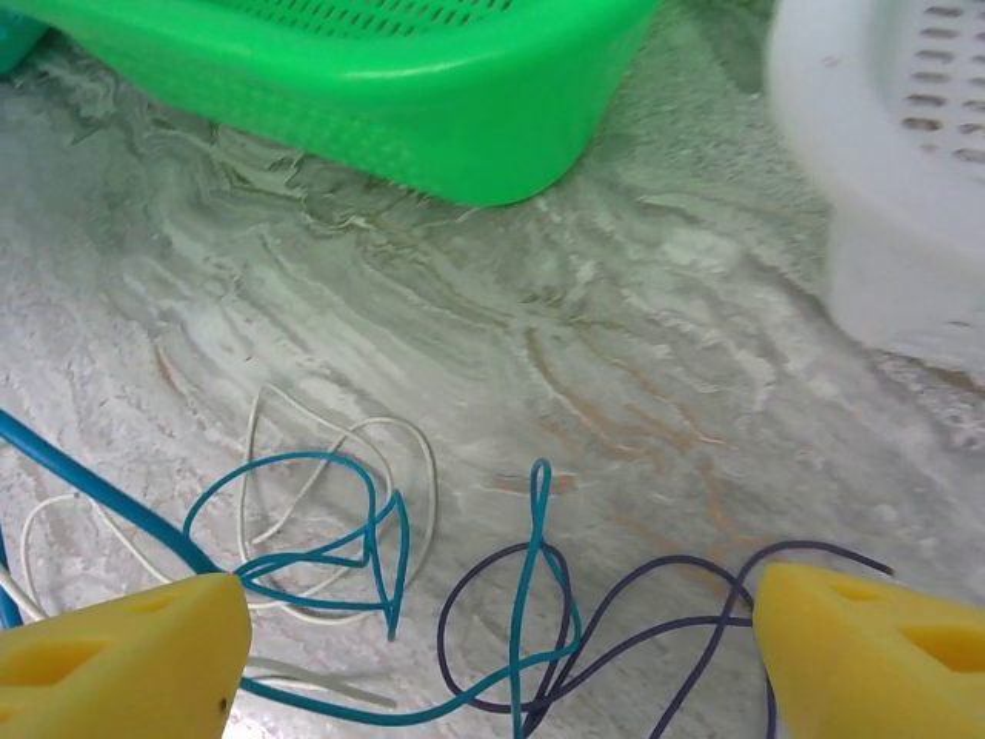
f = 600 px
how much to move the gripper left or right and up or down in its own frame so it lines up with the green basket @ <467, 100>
0.6 centimetres left / 7.0 centimetres up
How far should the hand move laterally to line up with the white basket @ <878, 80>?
5.3 centimetres right
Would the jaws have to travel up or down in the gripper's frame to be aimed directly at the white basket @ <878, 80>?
up
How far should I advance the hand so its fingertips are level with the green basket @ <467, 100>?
5.6 centimetres
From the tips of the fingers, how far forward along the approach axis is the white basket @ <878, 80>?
2.4 centimetres
